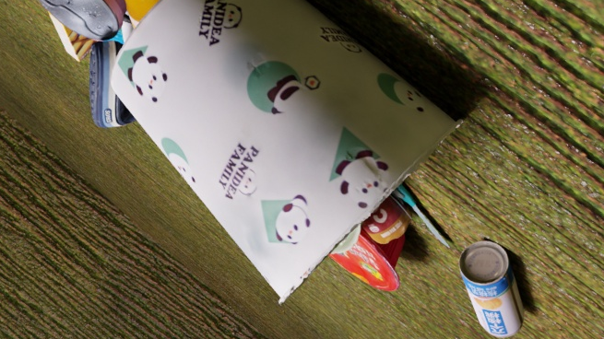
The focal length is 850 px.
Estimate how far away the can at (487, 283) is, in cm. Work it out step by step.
Edge pixels: (477, 242), (506, 337)
True size: about 11.2 cm
Apparent size = sqrt((506 - 477)^2 + (337 - 242)^2) = 99 px
Distance from the camera = focal length * true size / apparent size = 850 * 11.2 / 99 = 96.2 cm
